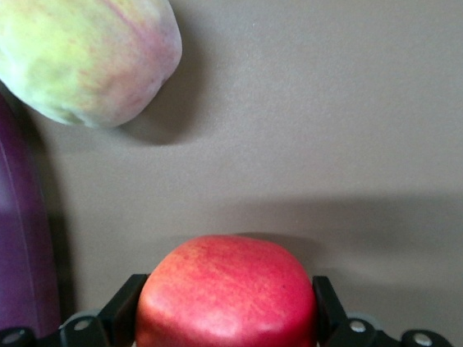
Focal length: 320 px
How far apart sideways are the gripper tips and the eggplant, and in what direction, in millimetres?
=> Left by 108 millimetres
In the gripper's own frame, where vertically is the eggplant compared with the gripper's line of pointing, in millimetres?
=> Down by 7 millimetres
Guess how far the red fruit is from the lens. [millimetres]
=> 115 millimetres
